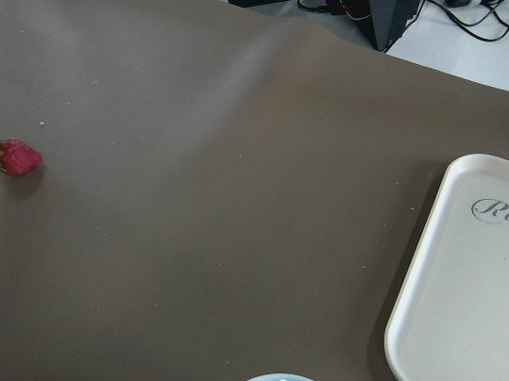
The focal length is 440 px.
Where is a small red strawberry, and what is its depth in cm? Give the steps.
Location: (16, 157)
Edges: (6, 173), (26, 144)
Size in the image = √((26 − 6)² + (173 − 144)²) = 35 px
Actual size ≈ 3.0 cm
Depth = focal length × actual size / size in the image = 440 × 3.0 / 35 = 37.7 cm
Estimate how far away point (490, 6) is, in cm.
71.8
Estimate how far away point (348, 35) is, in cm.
67.7
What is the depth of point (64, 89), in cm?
45.6
